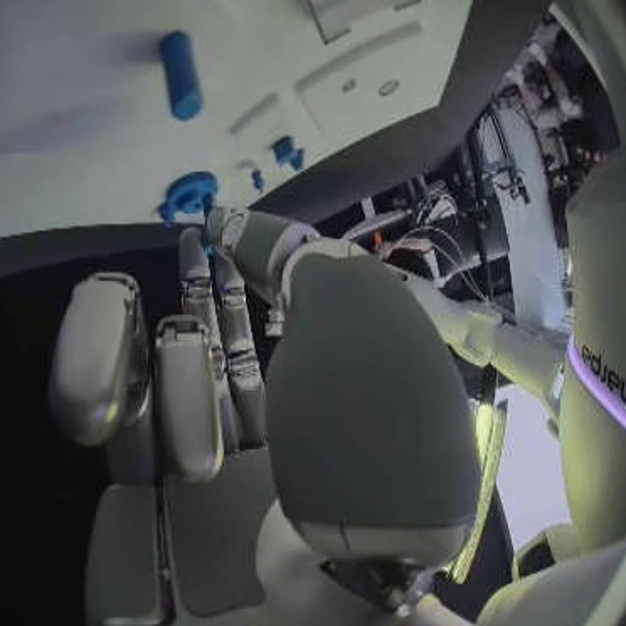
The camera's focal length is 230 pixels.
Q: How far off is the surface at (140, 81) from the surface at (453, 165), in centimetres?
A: 72.7 centimetres
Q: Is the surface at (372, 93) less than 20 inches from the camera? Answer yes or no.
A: yes
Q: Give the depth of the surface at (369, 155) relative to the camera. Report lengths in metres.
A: 0.360 metres
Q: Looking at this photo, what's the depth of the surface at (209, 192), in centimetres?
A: 23.0 centimetres
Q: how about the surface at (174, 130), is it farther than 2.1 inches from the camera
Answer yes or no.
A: yes
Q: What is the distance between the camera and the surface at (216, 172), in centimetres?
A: 21.9 centimetres
